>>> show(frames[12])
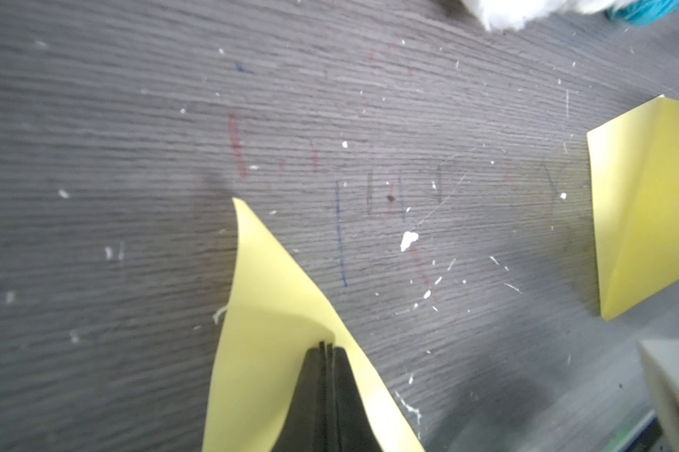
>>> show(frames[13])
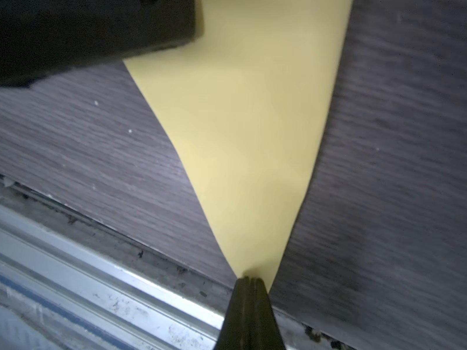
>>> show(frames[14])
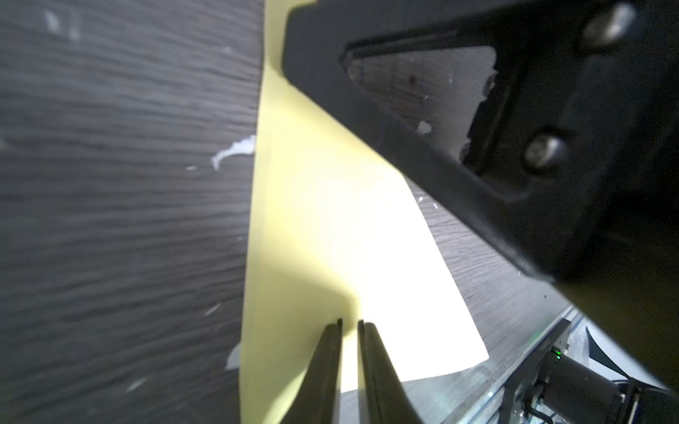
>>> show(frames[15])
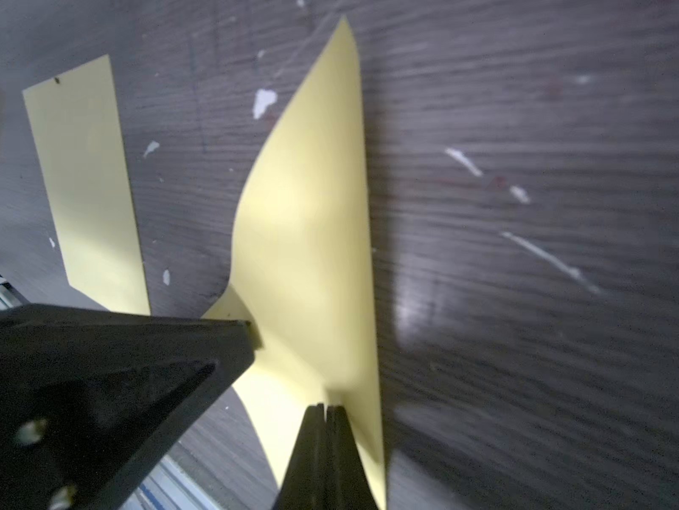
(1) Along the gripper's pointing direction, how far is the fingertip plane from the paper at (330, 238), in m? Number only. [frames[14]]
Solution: 0.009
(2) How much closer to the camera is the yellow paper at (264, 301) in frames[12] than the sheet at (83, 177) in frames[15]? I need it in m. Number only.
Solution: 0.101
